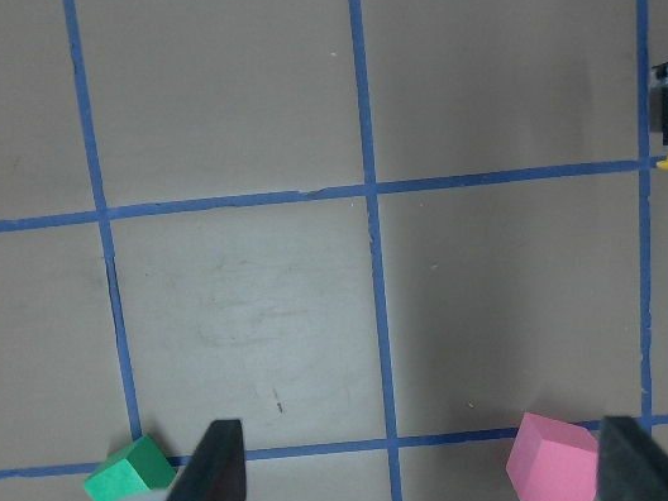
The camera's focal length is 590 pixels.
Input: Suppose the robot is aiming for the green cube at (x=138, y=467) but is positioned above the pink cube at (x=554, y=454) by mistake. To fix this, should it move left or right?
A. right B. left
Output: B.
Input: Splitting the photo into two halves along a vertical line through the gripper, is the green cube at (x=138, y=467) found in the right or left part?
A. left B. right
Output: A.
